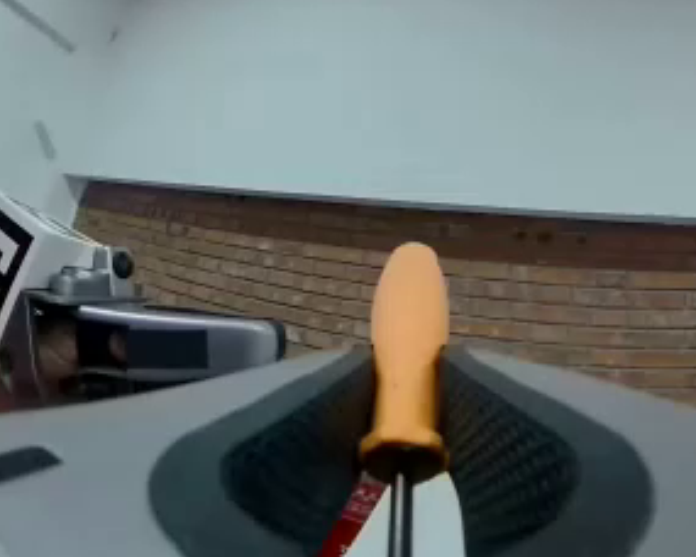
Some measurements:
Question: Guess how far the spot at pixel (323, 106) is from the lens. Give it in feet. A rough figure will do.
Answer: 4

Question: Distance, the spot at pixel (462, 262) to the spot at pixel (418, 377)? Give it in feet. A rough figure will do.
Answer: 4

Question: Work out which of the handle at (406, 362) and the spot at pixel (282, 57) is closer to the camera.
Answer: handle at (406, 362)

